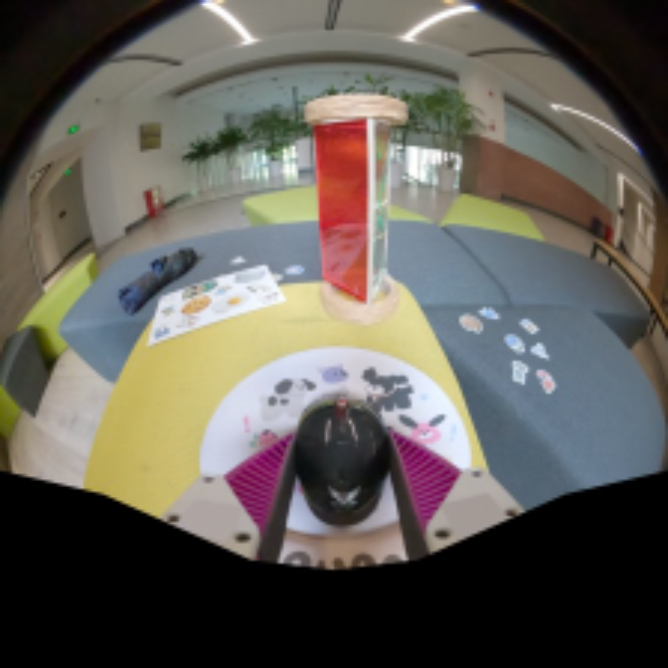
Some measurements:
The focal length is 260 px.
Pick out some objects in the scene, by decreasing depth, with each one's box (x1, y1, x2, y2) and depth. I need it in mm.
- green potted plant: [182, 137, 215, 191], 4409 mm
- green potted plant: [215, 125, 248, 185], 4385 mm
- green potted plant: [248, 107, 295, 179], 4347 mm
- red fire extinguisher box: [143, 185, 164, 218], 3645 mm
- white cartoon placemat: [149, 265, 286, 346], 379 mm
- small sticker: [459, 313, 483, 334], 378 mm
- small sticker: [504, 334, 525, 355], 341 mm
- small sticker: [513, 361, 528, 385], 296 mm
- small sticker: [537, 370, 558, 394], 275 mm
- white cartoon placemat: [200, 346, 471, 537], 230 mm

